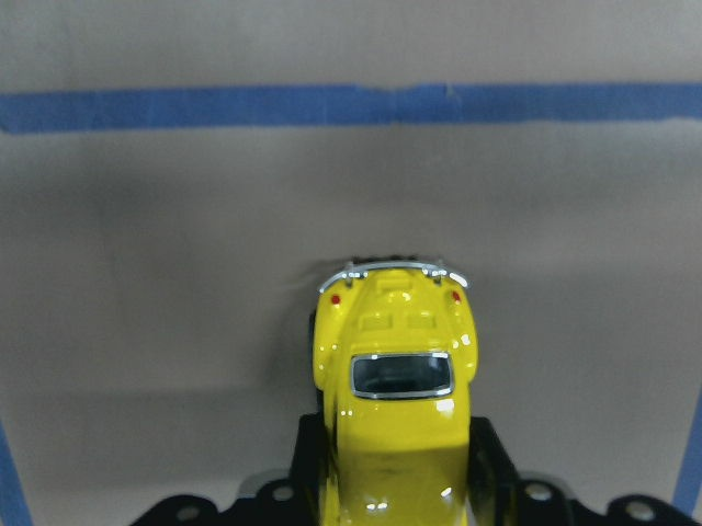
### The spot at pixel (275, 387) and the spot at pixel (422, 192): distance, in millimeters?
They're about 76 mm apart.

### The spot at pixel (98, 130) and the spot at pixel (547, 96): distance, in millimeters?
They're about 119 mm apart.

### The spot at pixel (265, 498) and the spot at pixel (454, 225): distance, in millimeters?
They're about 87 mm apart.

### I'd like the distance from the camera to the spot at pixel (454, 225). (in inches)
Roughly 6 in from the viewpoint.

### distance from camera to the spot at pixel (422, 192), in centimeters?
It's about 14 cm away.

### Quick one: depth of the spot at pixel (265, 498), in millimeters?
106 mm.

